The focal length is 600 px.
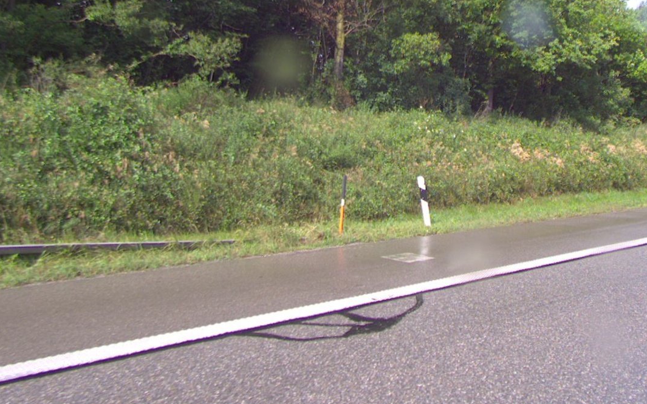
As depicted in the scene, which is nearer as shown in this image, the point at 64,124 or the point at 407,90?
the point at 64,124

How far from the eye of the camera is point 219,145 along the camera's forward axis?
1346 cm

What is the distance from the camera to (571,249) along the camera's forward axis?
9140 millimetres

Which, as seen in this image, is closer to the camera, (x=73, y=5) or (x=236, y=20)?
(x=73, y=5)

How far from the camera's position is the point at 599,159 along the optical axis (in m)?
21.9

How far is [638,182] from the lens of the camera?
74.9 ft

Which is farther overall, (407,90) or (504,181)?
(407,90)

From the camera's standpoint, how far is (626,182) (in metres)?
22.2

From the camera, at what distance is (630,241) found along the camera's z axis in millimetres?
9834

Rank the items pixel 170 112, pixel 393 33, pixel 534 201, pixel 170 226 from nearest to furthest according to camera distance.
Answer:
1. pixel 170 226
2. pixel 170 112
3. pixel 534 201
4. pixel 393 33

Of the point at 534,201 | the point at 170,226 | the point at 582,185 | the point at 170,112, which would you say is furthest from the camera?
the point at 582,185

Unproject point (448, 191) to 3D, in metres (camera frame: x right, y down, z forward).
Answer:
(3.38, -0.27, 16.14)

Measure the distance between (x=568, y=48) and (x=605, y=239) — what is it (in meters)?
16.4

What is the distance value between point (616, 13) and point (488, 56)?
37.9 ft

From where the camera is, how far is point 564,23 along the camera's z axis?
24042 mm

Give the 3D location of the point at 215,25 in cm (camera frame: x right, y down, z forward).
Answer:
(-394, -626, 2195)

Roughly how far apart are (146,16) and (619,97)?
2334 centimetres

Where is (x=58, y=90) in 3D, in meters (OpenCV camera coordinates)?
(-5.33, -2.17, 12.26)

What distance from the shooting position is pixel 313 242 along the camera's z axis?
31.9 ft

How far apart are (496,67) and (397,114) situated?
35.3 ft

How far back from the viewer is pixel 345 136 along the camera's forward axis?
16.6 m

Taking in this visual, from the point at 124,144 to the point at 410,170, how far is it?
7.46 m

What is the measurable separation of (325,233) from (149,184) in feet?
11.9
